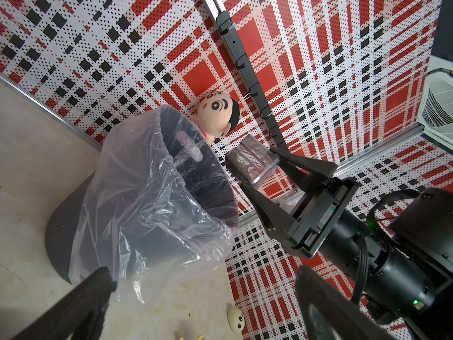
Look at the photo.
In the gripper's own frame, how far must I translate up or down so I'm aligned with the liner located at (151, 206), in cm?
down: 3.7 centimeters
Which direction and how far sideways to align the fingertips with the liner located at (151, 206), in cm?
left: 5.3 centimeters
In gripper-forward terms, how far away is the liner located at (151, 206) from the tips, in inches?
about 3.9 inches
